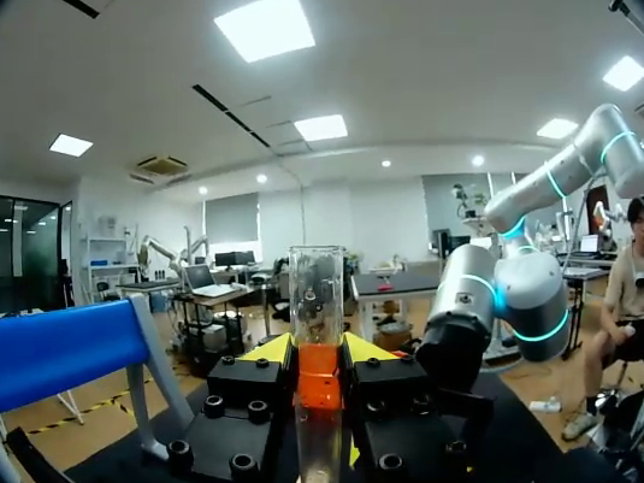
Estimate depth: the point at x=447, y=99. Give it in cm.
231.3 centimeters

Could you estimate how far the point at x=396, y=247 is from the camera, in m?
5.100 meters

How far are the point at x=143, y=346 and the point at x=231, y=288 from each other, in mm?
2179 millimeters

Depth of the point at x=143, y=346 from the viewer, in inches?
8.4 inches

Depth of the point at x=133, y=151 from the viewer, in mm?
2729 millimeters

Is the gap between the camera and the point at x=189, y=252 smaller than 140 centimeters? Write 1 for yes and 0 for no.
0

